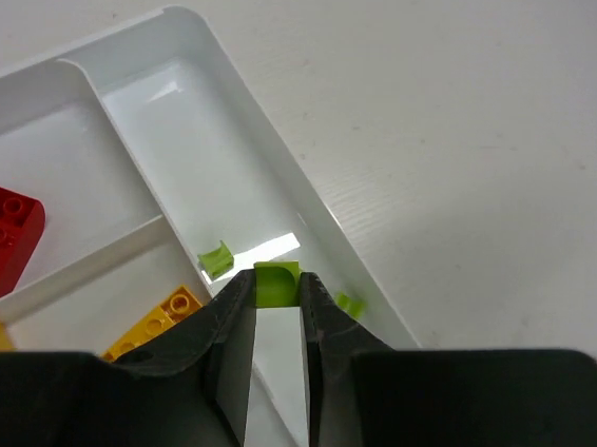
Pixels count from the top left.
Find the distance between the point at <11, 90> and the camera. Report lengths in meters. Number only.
0.216
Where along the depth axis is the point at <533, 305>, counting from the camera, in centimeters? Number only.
26.3
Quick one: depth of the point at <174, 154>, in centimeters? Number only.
25.1
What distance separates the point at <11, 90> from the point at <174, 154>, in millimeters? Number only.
87
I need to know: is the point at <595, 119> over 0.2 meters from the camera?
yes
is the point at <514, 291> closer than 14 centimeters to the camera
no
